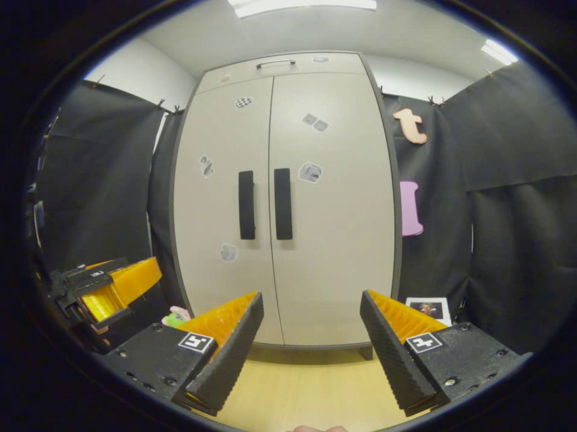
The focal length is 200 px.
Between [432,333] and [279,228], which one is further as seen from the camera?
[279,228]

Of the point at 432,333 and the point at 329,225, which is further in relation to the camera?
the point at 329,225

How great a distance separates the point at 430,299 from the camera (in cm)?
50.5

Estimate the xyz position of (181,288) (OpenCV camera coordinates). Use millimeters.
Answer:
(-294, 217, 426)

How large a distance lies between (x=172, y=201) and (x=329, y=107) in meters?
0.451

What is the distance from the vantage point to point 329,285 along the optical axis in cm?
36.6

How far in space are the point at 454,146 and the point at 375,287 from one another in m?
1.133

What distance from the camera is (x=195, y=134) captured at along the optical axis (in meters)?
0.412

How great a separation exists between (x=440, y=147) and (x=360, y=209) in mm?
956

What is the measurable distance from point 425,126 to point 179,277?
4.573ft

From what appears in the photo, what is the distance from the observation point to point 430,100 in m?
0.794

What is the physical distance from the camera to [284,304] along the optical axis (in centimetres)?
38.4

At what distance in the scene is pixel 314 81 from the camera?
1.210 ft

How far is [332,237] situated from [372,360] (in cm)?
43.5

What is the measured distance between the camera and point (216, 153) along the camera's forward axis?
1.320ft

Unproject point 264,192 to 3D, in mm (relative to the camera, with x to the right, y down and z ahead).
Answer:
(-50, -55, 386)

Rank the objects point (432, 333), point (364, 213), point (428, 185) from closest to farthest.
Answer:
point (432, 333)
point (364, 213)
point (428, 185)

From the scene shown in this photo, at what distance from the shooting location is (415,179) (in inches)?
31.89

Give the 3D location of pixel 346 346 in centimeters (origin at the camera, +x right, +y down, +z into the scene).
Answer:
(13.5, 37.3, 36.1)

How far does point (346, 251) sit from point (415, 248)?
0.688 meters

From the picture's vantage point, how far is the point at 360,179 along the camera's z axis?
1.153 ft

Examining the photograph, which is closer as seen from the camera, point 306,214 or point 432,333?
point 432,333

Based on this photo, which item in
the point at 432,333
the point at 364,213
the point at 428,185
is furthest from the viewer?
the point at 428,185
